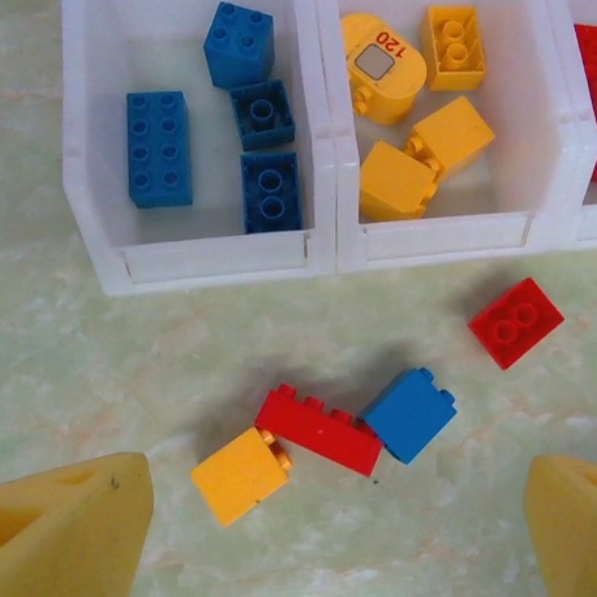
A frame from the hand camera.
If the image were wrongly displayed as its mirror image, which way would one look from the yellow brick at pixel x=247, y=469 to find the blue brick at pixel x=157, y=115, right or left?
Right.
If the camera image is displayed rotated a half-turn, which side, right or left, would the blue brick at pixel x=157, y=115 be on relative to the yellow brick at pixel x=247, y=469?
Right.
